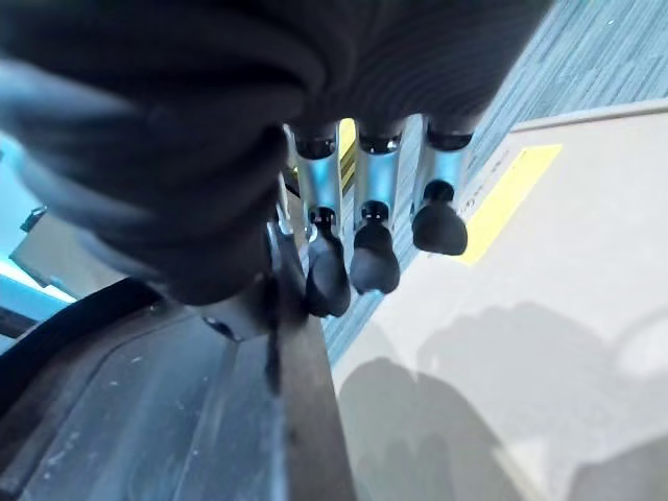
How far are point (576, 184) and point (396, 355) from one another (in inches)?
7.16

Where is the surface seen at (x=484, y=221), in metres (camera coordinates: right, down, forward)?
(0.140, -0.039, 0.277)

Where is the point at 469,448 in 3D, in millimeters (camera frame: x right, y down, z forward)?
(87, 104, 191)

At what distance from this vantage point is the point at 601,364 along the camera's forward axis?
0.167 metres

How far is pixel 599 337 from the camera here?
17.4 centimetres

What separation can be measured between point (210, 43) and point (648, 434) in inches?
8.40

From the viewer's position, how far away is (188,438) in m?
0.117

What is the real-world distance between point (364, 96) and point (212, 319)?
6.9cm

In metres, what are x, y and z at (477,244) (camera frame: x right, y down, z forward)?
(0.130, -0.019, 0.268)

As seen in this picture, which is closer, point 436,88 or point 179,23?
point 179,23

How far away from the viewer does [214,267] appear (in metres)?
0.074

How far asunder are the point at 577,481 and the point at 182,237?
199 mm

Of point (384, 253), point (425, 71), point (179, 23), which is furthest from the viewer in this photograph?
point (384, 253)

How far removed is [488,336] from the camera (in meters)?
0.217

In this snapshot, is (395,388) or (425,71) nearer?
(425,71)

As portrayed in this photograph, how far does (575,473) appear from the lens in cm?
15.2

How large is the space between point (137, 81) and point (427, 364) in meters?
0.238

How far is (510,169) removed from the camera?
0.959ft

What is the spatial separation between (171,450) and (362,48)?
13.8 centimetres

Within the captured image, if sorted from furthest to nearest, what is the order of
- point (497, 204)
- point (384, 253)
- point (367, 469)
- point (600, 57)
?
1. point (600, 57)
2. point (497, 204)
3. point (367, 469)
4. point (384, 253)

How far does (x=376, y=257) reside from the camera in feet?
0.350

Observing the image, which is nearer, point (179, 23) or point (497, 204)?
point (179, 23)

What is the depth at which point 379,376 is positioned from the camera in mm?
263
